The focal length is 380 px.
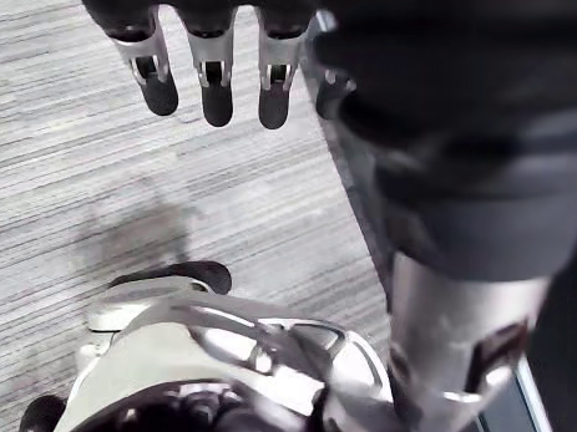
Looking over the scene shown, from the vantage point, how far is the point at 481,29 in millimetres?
49

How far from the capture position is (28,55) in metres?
0.547

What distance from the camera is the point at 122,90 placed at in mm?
580

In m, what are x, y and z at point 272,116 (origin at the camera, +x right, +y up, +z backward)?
(-0.008, 0.051, -0.190)

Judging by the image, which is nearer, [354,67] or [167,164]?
[354,67]

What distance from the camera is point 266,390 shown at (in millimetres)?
115

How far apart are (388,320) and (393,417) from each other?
57.3cm

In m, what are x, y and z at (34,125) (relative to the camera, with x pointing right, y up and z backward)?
(-0.383, 0.137, -0.539)

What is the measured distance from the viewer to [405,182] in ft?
0.215

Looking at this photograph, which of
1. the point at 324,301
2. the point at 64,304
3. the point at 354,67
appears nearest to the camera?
the point at 354,67

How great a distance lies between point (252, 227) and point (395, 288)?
53.3 cm

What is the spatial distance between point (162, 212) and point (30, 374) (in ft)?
0.944

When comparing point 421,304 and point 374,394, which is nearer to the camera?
point 421,304

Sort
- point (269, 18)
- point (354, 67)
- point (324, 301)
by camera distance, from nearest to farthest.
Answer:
point (354, 67) < point (269, 18) < point (324, 301)

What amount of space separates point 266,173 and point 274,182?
21mm

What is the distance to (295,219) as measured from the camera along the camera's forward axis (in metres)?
0.631

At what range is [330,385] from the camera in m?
0.122

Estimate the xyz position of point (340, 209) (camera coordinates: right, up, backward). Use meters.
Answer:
(0.088, 0.011, -0.652)

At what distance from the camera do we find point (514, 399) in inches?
20.89

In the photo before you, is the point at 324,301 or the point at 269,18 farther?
the point at 324,301

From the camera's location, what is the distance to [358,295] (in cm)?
64.2

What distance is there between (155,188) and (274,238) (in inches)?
8.14

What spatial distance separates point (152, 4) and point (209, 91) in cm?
8.5
